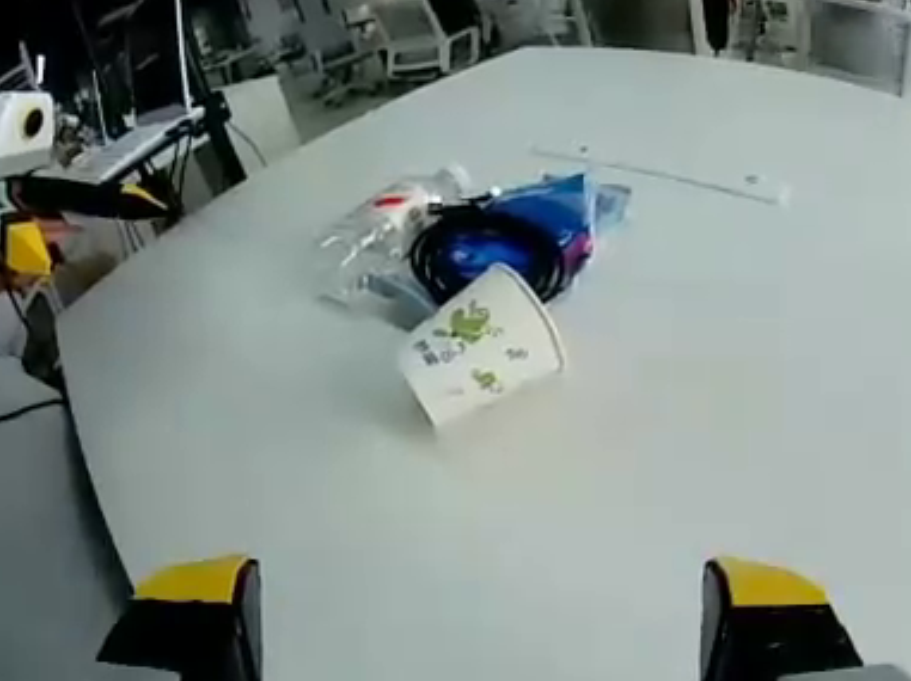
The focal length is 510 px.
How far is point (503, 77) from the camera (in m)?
0.90
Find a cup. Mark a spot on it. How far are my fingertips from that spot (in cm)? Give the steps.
Where the fingertips would meet: at (509, 546), depth ≈ 12.8 cm
Cup: at (486, 345), depth ≈ 26.1 cm
Ahead = object depth − fingertip depth = 26.1 − 12.8 = 13.3 cm
Right of the fingertips ≈ -0.2 cm
Down from the fingertips ≈ -5.3 cm
Distance = √(ahead² + right² + down²) = √(13.3² + (-0.2)² + (-5.3)²) = 14.3 cm
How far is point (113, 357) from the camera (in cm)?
44.1
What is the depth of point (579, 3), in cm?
134.4
